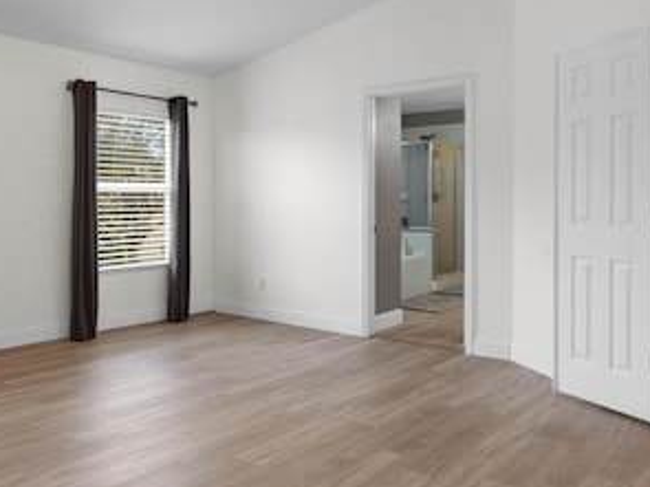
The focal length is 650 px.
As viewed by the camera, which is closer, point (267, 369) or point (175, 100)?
point (267, 369)

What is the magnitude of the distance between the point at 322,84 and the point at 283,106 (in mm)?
483

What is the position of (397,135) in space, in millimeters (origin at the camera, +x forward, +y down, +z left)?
(6437, -1046, -648)

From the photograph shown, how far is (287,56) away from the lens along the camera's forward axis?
247 inches

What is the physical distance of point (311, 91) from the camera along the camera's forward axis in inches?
241

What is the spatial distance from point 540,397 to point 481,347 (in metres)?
1.01

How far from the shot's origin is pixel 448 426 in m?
3.71

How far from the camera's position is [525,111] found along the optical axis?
4877 millimetres

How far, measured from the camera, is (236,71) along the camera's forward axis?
21.8 feet

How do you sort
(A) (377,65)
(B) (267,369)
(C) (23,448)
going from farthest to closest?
(A) (377,65) > (B) (267,369) > (C) (23,448)

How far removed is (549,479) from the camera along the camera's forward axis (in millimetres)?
3102

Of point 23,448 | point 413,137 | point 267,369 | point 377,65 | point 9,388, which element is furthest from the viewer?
point 413,137

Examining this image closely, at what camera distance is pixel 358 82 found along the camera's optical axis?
5.85m

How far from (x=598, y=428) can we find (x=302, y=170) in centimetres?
335

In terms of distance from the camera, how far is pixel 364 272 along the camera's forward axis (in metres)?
5.89

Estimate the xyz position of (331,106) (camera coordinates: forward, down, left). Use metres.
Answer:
(6.02, -1.26, -0.03)

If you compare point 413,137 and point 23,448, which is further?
point 413,137

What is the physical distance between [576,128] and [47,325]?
419 centimetres

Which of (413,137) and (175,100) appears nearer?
(175,100)

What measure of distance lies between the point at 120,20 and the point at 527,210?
3.39 m

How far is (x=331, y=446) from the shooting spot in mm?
3299

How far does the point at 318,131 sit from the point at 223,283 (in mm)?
1953

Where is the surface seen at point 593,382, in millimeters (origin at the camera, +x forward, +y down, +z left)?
(4188, 793, -1502)
